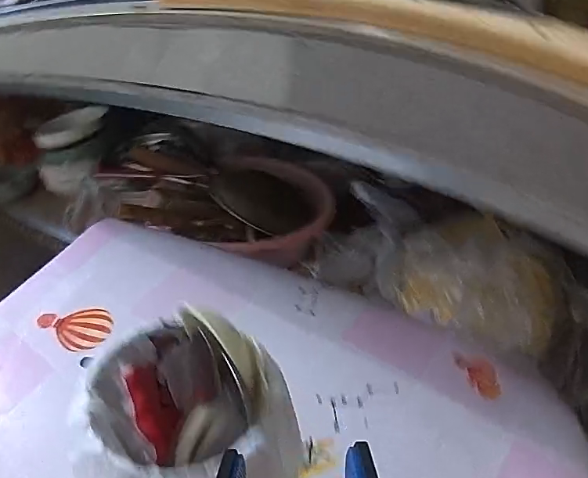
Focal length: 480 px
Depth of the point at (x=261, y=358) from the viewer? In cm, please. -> roughly 23.4 cm
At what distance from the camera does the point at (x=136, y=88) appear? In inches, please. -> roughly 16.0 in
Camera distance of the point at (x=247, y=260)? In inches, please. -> roughly 22.1 in
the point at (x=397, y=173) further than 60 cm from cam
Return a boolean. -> false
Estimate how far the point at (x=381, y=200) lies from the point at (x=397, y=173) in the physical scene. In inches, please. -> roughly 11.1 in
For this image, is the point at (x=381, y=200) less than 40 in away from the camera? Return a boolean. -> true
